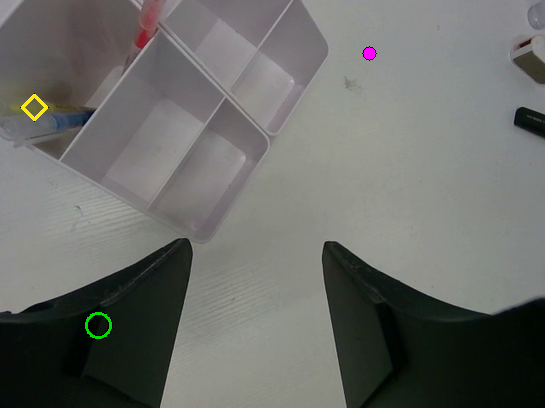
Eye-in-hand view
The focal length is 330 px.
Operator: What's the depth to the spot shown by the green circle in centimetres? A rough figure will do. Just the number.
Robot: 7
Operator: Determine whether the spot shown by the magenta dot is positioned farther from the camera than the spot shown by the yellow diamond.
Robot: Yep
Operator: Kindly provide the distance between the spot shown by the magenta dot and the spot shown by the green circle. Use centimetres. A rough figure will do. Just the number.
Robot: 38
